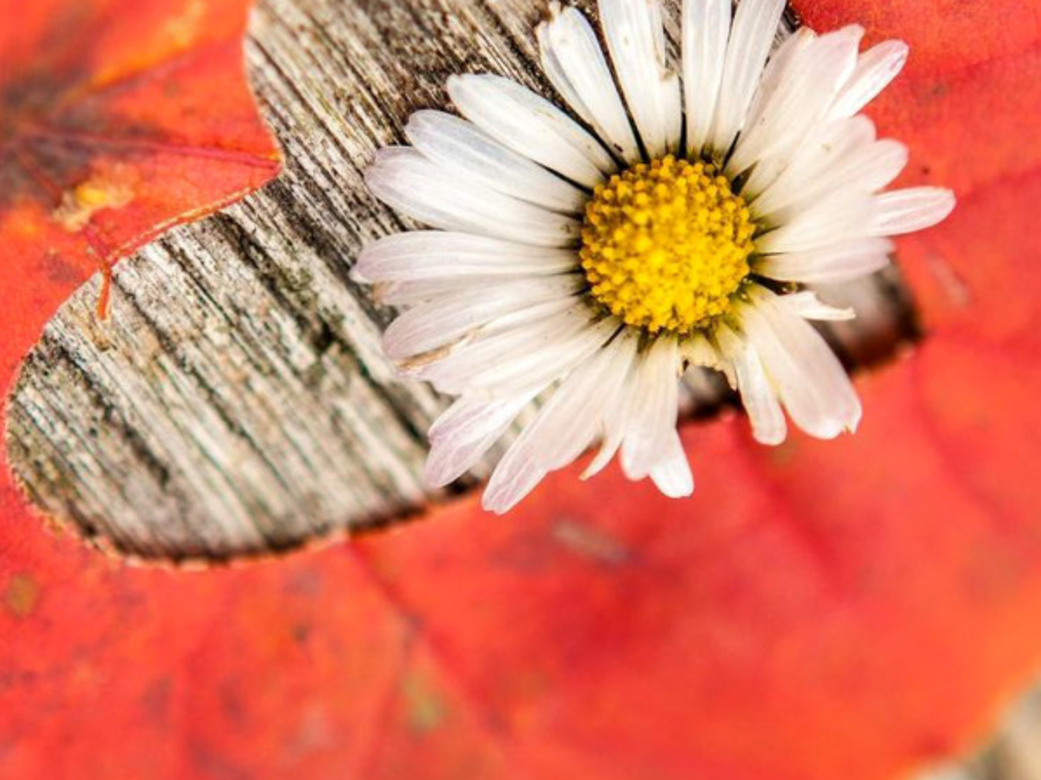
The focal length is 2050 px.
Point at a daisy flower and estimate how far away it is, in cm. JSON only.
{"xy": [641, 232], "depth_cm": 8.1}
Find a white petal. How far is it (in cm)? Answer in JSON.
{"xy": [451, 256], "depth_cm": 8.3}
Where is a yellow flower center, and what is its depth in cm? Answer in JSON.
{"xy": [667, 244], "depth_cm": 8.1}
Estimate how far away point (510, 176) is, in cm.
8.3
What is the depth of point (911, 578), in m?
0.092
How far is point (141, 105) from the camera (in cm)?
8.2
